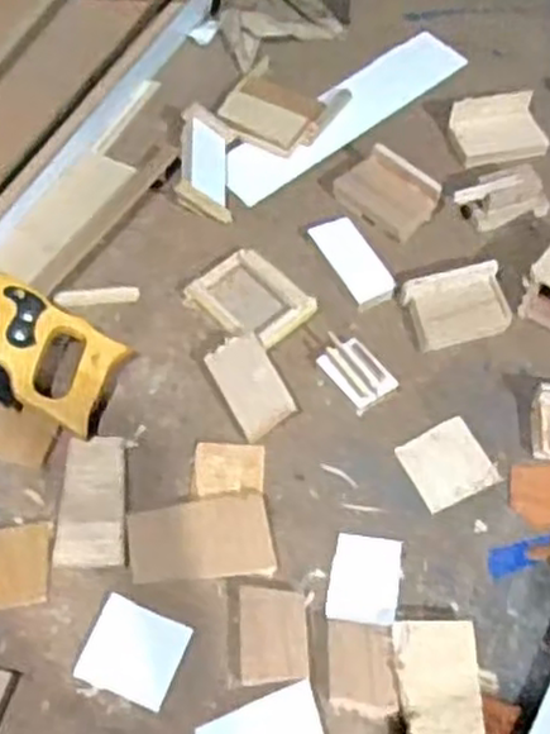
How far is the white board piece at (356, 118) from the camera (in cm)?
96.9
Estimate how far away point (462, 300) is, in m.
0.828
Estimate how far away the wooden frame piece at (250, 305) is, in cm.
84.1
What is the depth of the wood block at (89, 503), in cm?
74.0
